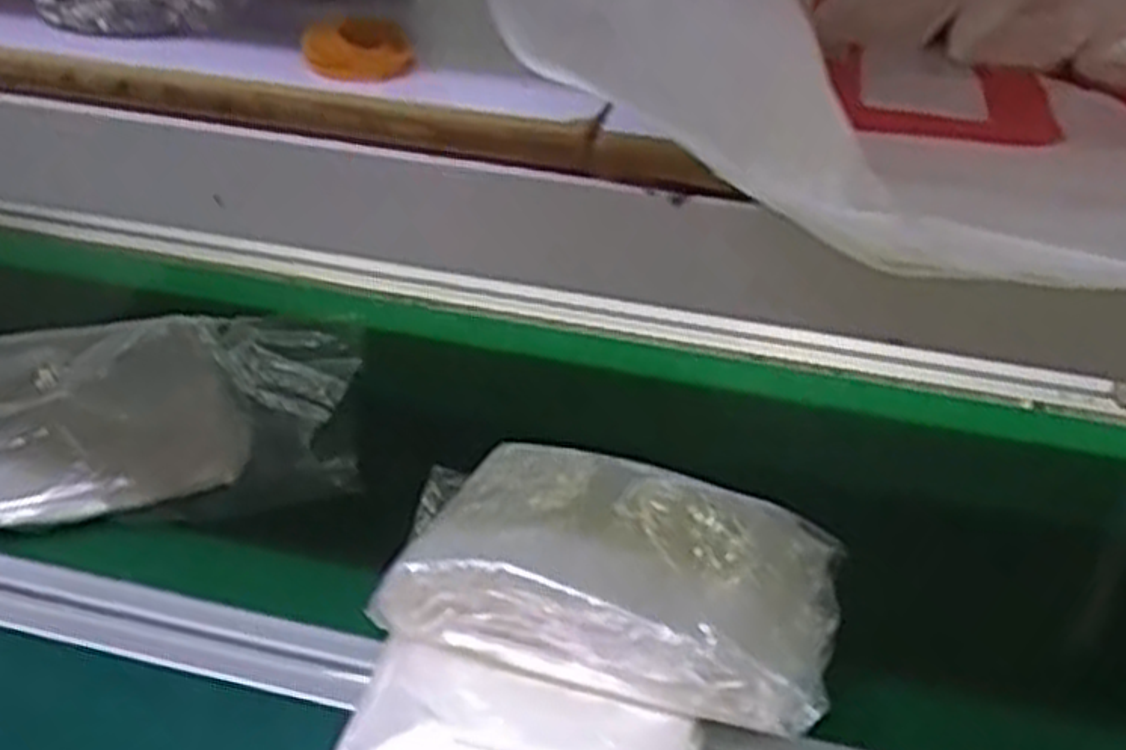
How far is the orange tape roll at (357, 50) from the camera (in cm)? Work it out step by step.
Opposite edges: (300, 48), (413, 48)
True size ≈ 3.7 cm
Size in the image = 413 − 300 = 113 px
Focal length ≈ 1180 px
Depth = focal length × true size ÷ size in the image = 1180 × 3.7 ÷ 113 = 38.6 cm
